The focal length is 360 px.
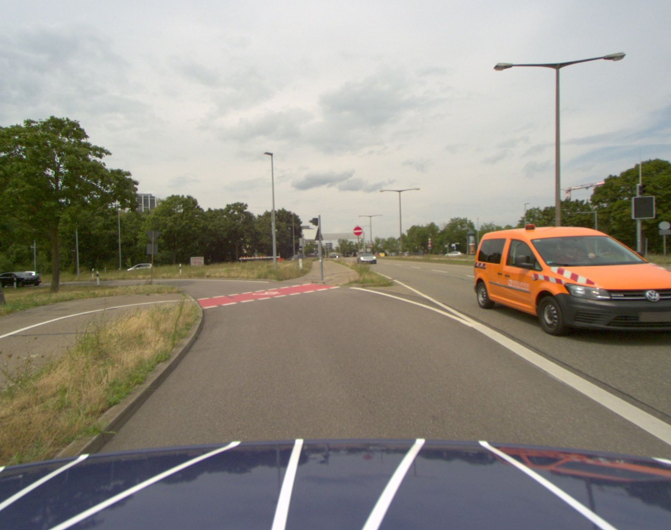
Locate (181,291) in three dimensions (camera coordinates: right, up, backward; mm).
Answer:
(-8839, -1516, -19573)

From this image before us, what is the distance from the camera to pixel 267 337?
24.1ft

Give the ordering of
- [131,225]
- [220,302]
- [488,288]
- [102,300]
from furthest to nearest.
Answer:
[131,225] → [102,300] → [220,302] → [488,288]

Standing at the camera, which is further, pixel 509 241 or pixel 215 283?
pixel 215 283

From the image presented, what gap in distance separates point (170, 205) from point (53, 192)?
129 ft

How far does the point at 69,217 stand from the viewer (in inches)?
709

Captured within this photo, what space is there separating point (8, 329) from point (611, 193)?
59311 millimetres

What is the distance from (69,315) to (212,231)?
5041 cm

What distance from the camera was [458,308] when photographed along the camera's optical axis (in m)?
10.1

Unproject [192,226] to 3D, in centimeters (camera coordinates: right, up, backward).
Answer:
(-2436, 648, -5796)

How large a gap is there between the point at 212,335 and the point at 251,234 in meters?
63.2

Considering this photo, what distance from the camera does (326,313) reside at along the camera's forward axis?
10226 millimetres

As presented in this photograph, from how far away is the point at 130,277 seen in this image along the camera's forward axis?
34.0 m

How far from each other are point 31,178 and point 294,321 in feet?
56.6

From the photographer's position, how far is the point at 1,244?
25.8 metres

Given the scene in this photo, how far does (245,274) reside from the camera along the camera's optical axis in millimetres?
27032

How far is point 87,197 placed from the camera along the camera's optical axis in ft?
67.2

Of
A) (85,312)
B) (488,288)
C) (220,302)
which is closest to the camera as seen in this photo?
(488,288)

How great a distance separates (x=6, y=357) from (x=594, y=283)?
10224mm

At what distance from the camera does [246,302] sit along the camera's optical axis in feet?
42.9

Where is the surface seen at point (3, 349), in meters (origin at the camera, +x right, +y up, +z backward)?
(-6.18, -1.58, -6.05)

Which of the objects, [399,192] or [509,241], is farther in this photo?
[399,192]

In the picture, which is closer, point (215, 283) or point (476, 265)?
point (476, 265)
